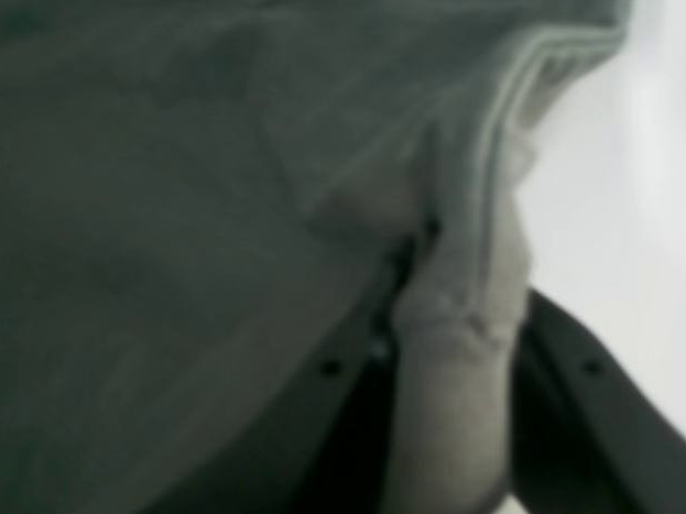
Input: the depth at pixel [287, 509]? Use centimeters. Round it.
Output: about 6 cm
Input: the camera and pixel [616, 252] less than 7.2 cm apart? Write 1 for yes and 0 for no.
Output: 0
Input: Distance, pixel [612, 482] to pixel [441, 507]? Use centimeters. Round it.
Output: about 4 cm
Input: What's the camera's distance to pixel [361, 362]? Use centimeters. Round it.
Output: about 8 cm
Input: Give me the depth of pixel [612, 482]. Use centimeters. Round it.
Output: about 6 cm
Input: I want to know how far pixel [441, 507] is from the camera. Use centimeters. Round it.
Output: about 9 cm
